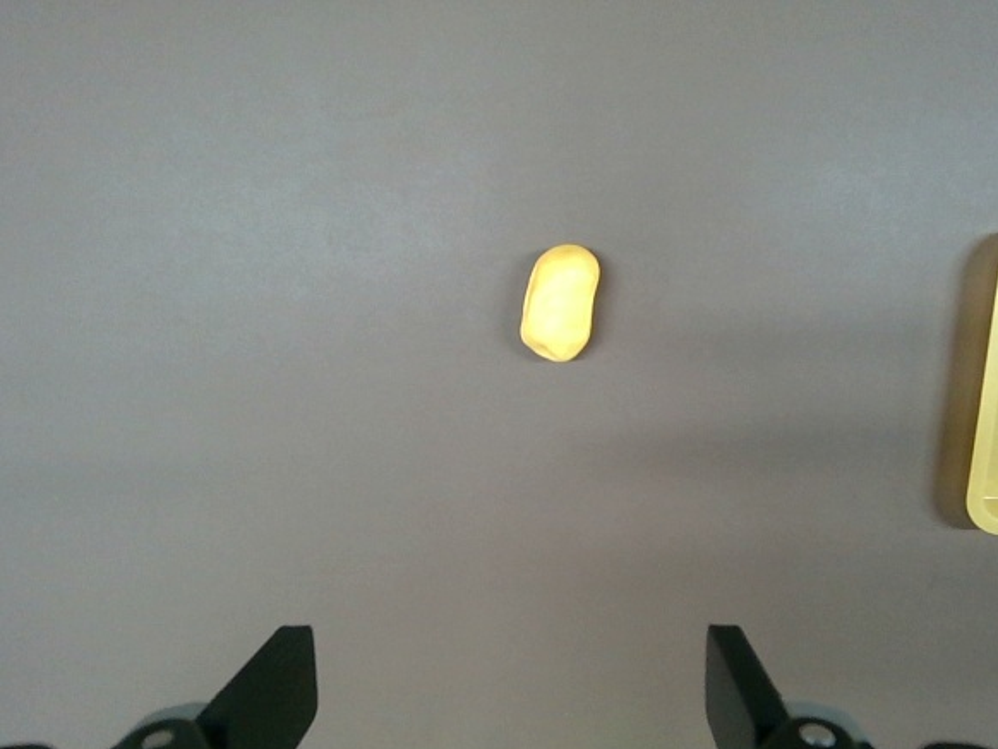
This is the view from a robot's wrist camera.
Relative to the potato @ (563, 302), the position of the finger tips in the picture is lower.
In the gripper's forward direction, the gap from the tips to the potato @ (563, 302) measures 14.6 inches.
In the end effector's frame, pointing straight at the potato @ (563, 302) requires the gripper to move up.
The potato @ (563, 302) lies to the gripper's right.
